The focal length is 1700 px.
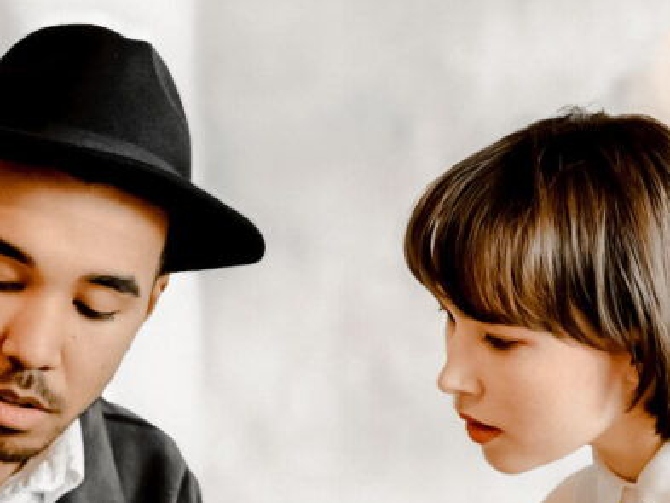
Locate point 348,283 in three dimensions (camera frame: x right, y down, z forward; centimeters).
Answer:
(3, 6, 325)

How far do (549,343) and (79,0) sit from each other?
6.53ft

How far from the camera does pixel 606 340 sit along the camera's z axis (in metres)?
1.59

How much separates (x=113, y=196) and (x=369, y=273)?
156 cm

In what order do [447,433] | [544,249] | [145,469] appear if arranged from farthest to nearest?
[447,433], [145,469], [544,249]

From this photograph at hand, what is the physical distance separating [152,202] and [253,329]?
1531 millimetres

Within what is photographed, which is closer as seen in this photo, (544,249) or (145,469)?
(544,249)

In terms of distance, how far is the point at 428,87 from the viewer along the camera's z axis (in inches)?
128

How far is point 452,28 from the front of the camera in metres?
3.24

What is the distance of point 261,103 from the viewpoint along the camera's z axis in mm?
3291

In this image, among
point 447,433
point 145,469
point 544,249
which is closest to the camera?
point 544,249

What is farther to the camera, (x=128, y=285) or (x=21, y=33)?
(x=21, y=33)

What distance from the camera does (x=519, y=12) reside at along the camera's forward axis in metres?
3.23

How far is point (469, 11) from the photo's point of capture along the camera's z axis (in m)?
3.24

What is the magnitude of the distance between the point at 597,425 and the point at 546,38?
66.4 inches

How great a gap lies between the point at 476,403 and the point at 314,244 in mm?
1653

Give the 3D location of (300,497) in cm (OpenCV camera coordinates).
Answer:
(-7, 47, 325)

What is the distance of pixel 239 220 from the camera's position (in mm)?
1772

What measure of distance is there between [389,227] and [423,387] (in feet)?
1.02

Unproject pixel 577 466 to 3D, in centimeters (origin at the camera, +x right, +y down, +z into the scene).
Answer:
(45, 40, 314)

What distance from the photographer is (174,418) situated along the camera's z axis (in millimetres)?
3278

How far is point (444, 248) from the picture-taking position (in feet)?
5.28
